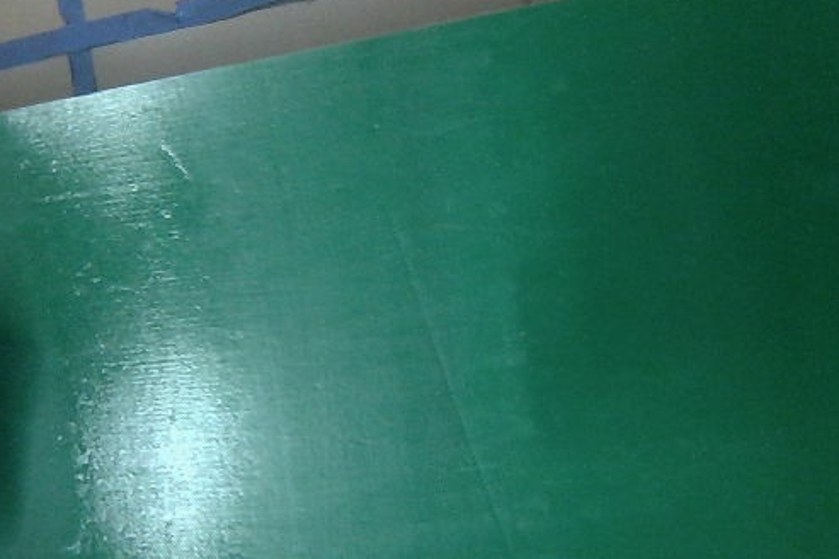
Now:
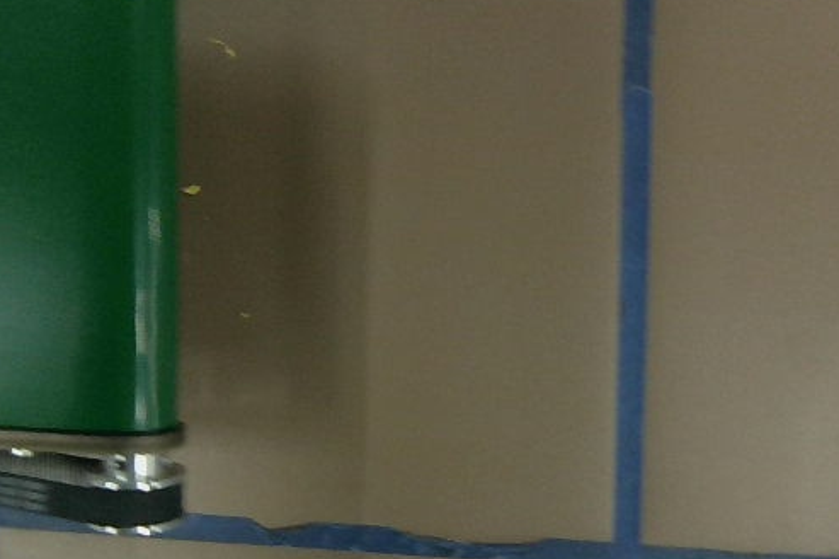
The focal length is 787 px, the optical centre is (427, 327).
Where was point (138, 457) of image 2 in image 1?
out of view
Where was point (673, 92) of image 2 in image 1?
out of view
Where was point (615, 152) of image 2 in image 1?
out of view
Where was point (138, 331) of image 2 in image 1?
out of view
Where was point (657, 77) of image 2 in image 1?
out of view
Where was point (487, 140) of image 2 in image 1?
out of view
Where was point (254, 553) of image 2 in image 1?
out of view
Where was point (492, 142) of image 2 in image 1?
out of view
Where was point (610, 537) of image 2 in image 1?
out of view
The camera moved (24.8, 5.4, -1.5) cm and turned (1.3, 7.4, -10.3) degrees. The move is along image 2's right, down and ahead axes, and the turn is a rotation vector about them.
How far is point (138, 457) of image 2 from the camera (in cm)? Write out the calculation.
Same point in image 1: out of view, so can't triangulate
Depth: about 22.0 cm
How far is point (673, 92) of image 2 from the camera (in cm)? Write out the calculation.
Same point in image 1: out of view, so can't triangulate
Depth: about 26.7 cm
